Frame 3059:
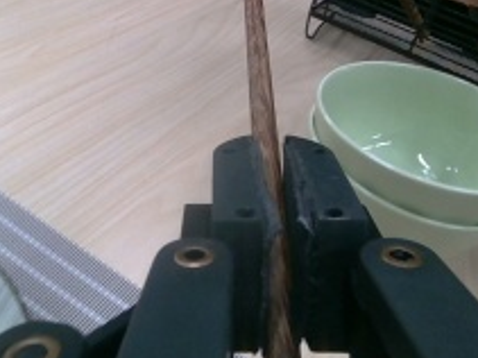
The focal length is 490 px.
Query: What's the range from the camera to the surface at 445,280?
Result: around 6.6 centimetres
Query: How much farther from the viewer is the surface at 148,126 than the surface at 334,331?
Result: around 26.1 centimetres
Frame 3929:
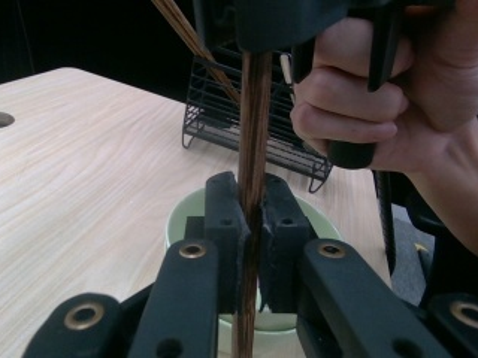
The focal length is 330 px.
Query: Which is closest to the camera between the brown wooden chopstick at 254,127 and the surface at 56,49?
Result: the brown wooden chopstick at 254,127
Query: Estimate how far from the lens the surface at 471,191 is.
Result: around 21.6 centimetres
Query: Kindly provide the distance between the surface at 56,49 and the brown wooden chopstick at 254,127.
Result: around 151.5 centimetres
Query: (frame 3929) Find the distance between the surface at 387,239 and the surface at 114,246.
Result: around 32.1 centimetres
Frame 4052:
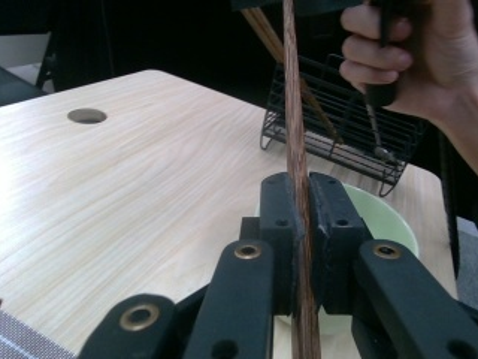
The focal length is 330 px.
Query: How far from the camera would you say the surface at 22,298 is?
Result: around 24.6 centimetres
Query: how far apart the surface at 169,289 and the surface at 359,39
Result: around 24.4 centimetres
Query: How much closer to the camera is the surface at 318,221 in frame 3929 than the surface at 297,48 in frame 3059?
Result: 23.1 centimetres
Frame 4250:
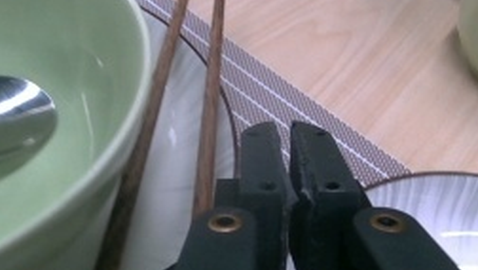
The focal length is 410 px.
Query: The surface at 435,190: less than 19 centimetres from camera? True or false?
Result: true
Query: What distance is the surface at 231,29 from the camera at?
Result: around 23.9 centimetres
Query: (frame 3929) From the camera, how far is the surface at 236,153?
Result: around 49.1 centimetres
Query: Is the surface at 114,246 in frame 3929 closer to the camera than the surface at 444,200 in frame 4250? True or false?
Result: false
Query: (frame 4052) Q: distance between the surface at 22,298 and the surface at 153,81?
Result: around 47.7 centimetres
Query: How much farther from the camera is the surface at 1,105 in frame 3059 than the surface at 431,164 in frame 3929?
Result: 11.6 centimetres
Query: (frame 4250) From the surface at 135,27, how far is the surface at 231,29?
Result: around 12.6 centimetres
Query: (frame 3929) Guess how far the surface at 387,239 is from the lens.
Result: around 41.2 centimetres
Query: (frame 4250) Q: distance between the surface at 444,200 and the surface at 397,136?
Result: around 6.8 centimetres
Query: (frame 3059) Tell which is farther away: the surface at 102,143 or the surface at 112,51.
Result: the surface at 112,51
